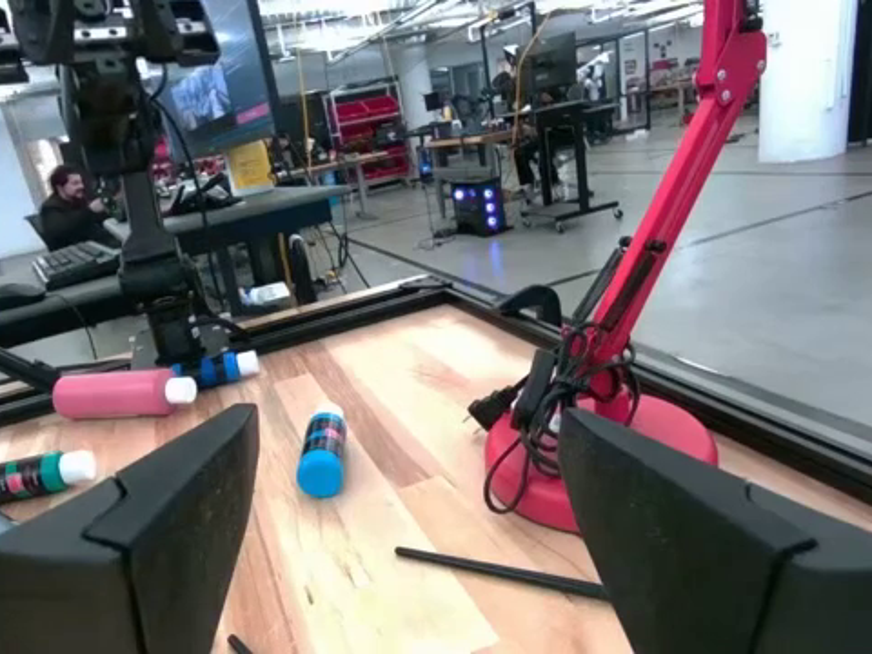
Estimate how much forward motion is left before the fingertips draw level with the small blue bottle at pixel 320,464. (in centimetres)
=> About 27.2 centimetres
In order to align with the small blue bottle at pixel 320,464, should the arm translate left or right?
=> Left
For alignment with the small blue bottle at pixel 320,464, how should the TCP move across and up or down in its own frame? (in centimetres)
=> Left 3.6 centimetres, down 18.6 centimetres
